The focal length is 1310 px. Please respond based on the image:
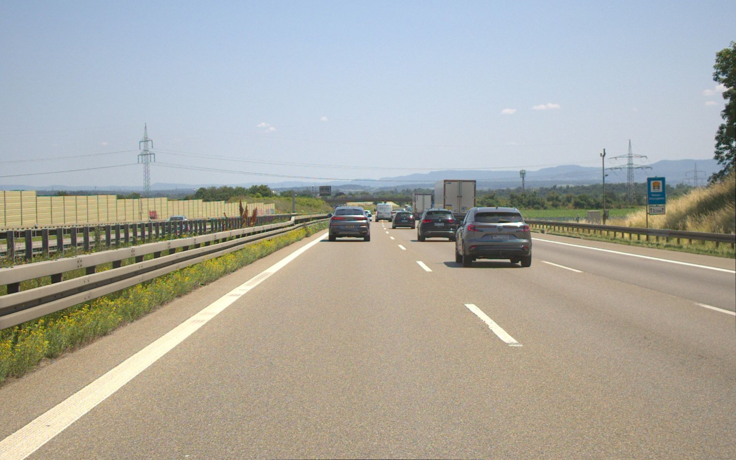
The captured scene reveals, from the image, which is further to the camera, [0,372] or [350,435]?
[0,372]

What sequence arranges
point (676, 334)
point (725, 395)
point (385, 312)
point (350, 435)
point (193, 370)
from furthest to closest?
point (385, 312), point (676, 334), point (193, 370), point (725, 395), point (350, 435)

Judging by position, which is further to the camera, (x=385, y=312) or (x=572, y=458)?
(x=385, y=312)

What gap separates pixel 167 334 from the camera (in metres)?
15.4

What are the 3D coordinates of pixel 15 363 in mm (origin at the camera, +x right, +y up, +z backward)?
(-2999, -1174, -11249)

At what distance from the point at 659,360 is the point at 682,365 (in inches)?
16.6

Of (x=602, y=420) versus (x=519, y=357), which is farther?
(x=519, y=357)

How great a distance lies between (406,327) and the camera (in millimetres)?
16616

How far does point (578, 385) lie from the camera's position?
1127 centimetres

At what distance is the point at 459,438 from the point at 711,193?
220 feet

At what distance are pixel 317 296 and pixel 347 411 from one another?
12.4m

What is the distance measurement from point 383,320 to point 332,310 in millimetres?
1746

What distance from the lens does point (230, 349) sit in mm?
14012

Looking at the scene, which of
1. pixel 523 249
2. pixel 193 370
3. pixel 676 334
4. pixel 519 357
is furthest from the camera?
pixel 523 249

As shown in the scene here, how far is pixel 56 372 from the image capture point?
12005 mm

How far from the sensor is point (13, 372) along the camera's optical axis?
437 inches

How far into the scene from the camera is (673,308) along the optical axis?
19734 millimetres

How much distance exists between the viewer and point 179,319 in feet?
57.3

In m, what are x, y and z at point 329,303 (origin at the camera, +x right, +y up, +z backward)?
(-0.56, -1.21, -20.47)

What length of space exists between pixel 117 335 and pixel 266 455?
7777 mm

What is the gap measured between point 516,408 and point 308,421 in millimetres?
1688

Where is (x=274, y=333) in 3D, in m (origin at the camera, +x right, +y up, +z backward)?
(-1.09, -1.29, -15.74)

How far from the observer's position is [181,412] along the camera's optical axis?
9638mm
